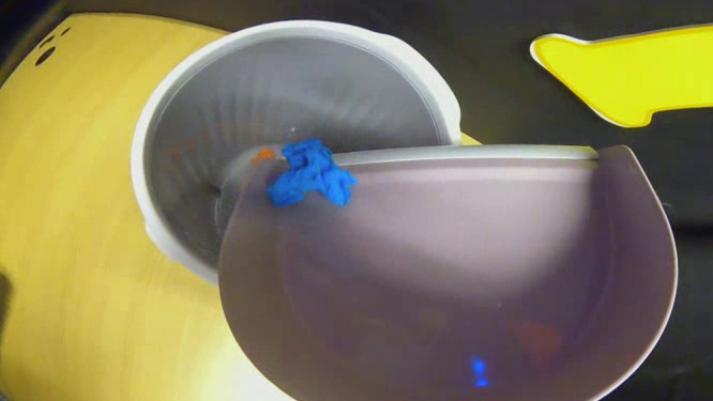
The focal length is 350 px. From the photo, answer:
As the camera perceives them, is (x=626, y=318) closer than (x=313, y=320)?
Yes

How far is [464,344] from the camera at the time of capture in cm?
14.0

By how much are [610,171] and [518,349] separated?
0.119m

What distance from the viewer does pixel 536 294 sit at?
0.463 ft

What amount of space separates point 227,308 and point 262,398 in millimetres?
314

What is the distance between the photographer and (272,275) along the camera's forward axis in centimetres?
16.9

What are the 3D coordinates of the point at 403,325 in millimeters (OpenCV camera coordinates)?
(21, 68, 153)

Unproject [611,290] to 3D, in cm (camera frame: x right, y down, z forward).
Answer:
(11.8, 4.5, 12.3)

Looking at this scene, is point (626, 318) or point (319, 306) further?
point (319, 306)

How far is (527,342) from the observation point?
129 millimetres

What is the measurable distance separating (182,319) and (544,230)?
15.46 inches

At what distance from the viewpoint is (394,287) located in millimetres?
165

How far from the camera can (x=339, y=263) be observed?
0.176 m

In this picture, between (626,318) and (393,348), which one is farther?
(393,348)

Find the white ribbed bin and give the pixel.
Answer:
(272,118)

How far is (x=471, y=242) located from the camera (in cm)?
16.0

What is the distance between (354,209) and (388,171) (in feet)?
0.093

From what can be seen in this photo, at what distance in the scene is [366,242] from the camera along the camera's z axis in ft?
0.579
